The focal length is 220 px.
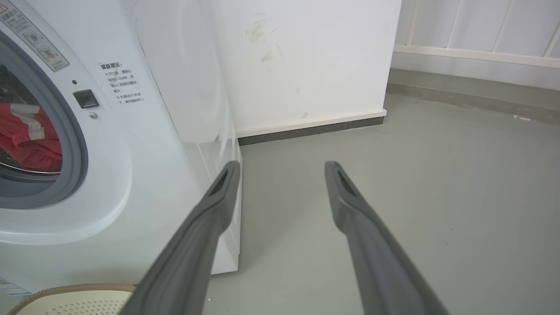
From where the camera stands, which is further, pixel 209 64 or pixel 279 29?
pixel 279 29

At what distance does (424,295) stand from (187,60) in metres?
0.433

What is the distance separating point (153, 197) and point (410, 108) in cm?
124.2

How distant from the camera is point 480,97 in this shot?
1045 millimetres

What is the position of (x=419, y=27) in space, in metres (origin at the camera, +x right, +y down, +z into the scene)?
(0.813, -0.729, 1.208)

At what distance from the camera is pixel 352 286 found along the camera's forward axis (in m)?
0.495

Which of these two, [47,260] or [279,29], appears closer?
[47,260]

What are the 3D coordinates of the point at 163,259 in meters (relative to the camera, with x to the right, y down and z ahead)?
(-0.034, 0.031, 0.064)

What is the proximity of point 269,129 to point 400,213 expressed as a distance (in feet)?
2.008

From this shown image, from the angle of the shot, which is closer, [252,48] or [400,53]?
[252,48]

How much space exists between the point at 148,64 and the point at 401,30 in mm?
1473

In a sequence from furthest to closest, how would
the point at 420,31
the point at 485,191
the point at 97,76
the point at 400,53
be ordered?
1. the point at 400,53
2. the point at 420,31
3. the point at 485,191
4. the point at 97,76

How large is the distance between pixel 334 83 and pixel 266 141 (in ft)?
1.313

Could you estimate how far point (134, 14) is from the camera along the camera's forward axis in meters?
0.221

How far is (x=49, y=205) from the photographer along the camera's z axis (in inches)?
14.42

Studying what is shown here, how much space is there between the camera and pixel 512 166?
0.736 m

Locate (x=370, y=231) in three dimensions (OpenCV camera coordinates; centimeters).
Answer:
(3.2, 2.6, 7.4)

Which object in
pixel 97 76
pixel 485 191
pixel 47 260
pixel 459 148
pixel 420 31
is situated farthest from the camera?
pixel 420 31

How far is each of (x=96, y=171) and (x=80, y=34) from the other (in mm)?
213

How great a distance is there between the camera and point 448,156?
0.819 meters

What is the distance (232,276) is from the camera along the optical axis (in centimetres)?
55.0

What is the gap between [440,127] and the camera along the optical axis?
0.975 meters

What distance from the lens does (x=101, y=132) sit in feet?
0.975
